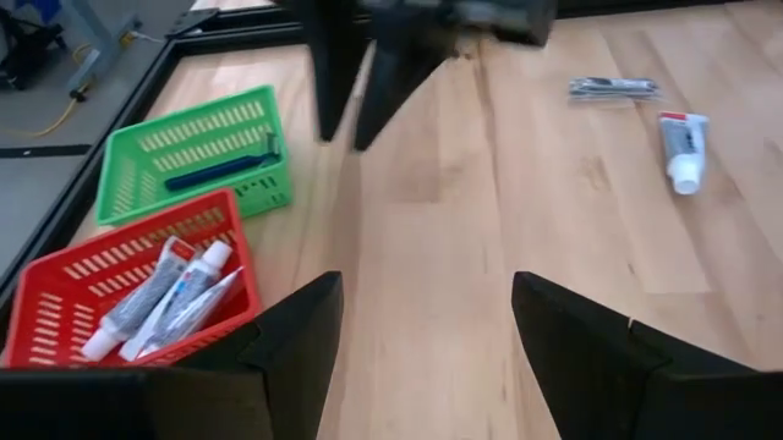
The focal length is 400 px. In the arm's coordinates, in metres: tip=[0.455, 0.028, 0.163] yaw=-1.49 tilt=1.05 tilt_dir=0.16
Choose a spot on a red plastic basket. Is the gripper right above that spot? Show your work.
Red plastic basket: pixel (77, 281)
Where the gripper would land: (450, 432)
Gap right in the image ≈ -0.271 m
Gap up in the image ≈ 0.100 m
Image right, in the arm's axes = (cos(yaw), sin(yaw)) = (cos(-1.49), sin(-1.49)) = (0.081, -0.997)
Image up, in the arm's axes = (-sin(yaw), cos(yaw)) = (0.997, 0.081)
Move = gap right · image right + gap up · image up = -0.271 · (0.081, -0.997) + 0.100 · (0.997, 0.081) = (0.078, 0.278) m
Goal = tip + move = (0.455, 0.028) + (0.078, 0.278) = (0.533, 0.306) m
Length of the move = √(0.078² + 0.278²) = 0.289 m
Lined up (within 0.02 m)? 0.289 ≥ 0.02, so no
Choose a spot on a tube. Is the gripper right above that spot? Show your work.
Tube: pixel (124, 319)
Where the gripper would land: (450, 432)
Gap right in the image ≈ -0.226 m
Gap up in the image ≈ 0.072 m
Image right, in the arm's axes = (cos(yaw), sin(yaw)) = (cos(-1.49), sin(-1.49)) = (0.081, -0.997)
Image up, in the arm's axes = (-sin(yaw), cos(yaw)) = (0.997, 0.081)
Move = gap right · image right + gap up · image up = -0.226 · (0.081, -0.997) + 0.072 · (0.997, 0.081) = (0.053, 0.231) m
Goal = tip + move = (0.455, 0.028) + (0.053, 0.231) = (0.508, 0.259) m
Length of the move = √(0.053² + 0.231²) = 0.237 m
Lined up (within 0.02 m)? 0.237 ≥ 0.02, so no
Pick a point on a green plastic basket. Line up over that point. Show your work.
Green plastic basket: pixel (213, 133)
Where the gripper would land: (450, 432)
Gap right in the image ≈ -0.203 m
Gap up in the image ≈ 0.254 m
Image right, in the arm's axes = (cos(yaw), sin(yaw)) = (cos(-1.49), sin(-1.49)) = (0.081, -0.997)
Image up, in the arm's axes = (-sin(yaw), cos(yaw)) = (0.997, 0.081)
Move = gap right · image right + gap up · image up = -0.203 · (0.081, -0.997) + 0.254 · (0.997, 0.081) = (0.237, 0.223) m
Goal = tip + move = (0.455, 0.028) + (0.237, 0.223) = (0.692, 0.251) m
Length of the move = √(0.237² + 0.223²) = 0.325 m
Already lined up (within 0.02 m)? 0.325 ≥ 0.02, so no
